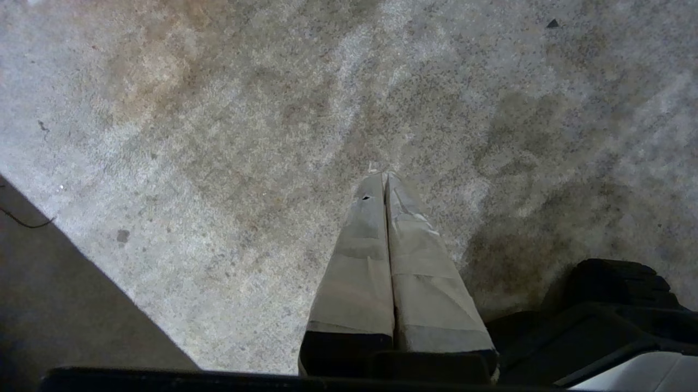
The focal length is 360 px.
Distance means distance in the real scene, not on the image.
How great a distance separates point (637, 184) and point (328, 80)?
459mm

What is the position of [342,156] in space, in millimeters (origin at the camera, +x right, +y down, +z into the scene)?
(-9, -66, 503)

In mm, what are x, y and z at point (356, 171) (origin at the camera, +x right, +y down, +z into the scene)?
(11, -44, 506)

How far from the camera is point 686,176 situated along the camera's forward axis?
487mm

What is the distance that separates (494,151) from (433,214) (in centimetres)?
12.3

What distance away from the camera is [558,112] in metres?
0.477

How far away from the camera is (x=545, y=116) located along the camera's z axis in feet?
1.571

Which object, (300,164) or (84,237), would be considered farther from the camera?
(84,237)

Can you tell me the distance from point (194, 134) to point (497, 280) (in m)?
0.497

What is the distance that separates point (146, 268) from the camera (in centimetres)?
55.3

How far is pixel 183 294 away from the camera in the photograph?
0.559m

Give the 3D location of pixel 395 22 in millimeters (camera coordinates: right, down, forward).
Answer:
(62, -239, 464)

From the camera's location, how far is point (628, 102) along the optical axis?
18.50 inches

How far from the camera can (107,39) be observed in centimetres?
48.4

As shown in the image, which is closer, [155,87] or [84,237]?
[155,87]

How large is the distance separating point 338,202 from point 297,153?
0.305 ft

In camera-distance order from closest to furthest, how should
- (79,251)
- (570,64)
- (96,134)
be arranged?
(570,64) → (96,134) → (79,251)

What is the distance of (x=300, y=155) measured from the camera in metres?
0.505

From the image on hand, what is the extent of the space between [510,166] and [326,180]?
0.860 ft

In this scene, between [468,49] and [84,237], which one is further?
[84,237]

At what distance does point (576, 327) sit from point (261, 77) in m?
0.470

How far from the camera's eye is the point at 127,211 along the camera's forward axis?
53.5 cm

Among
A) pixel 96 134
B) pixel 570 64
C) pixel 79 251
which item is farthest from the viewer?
pixel 79 251
